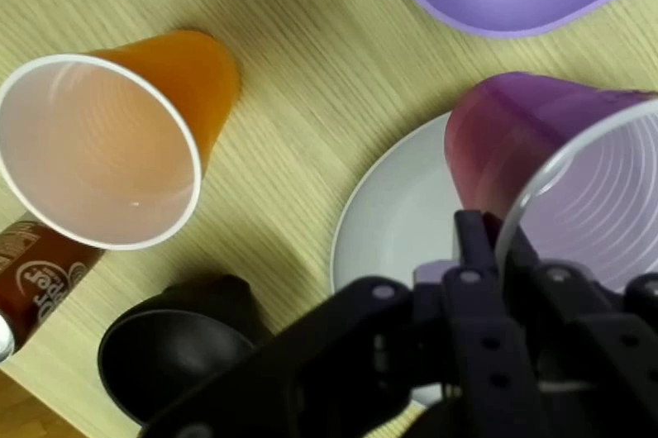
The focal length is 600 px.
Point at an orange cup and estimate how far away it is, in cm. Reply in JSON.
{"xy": [108, 116], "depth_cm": 32.3}
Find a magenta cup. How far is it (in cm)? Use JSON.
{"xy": [649, 181], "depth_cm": 21.3}
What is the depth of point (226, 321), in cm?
37.3
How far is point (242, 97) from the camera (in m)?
0.368
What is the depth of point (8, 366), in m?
0.499
